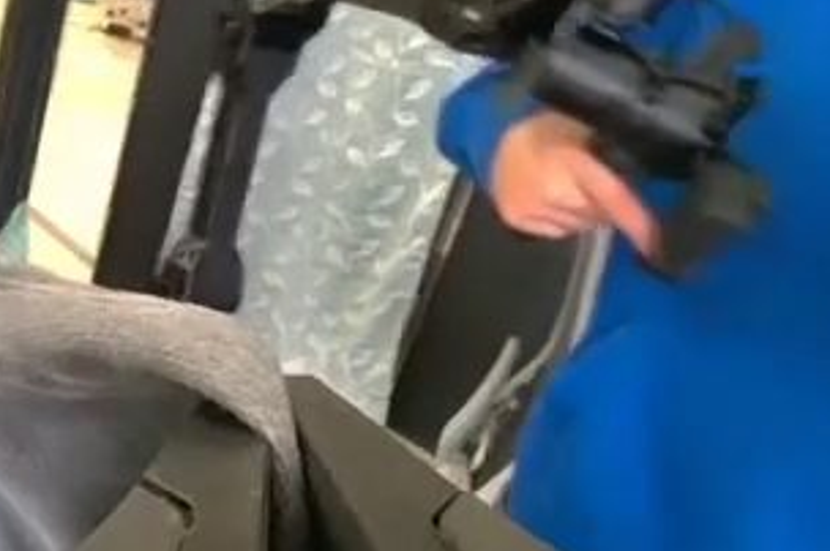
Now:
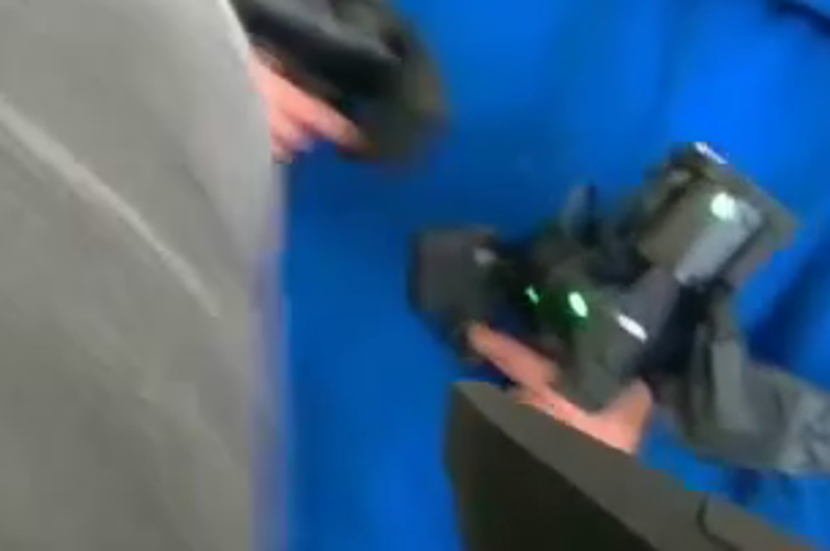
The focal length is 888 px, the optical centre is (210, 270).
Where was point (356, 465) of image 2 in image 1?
[722, 490]
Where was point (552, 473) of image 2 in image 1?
on the gripper
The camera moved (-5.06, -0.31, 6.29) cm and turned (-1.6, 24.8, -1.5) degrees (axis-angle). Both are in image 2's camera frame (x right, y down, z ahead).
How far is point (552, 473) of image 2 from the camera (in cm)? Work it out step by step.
Same point in image 1: it moves with the camera, so can't triangulate
Depth by eye ≈ 7.8 cm
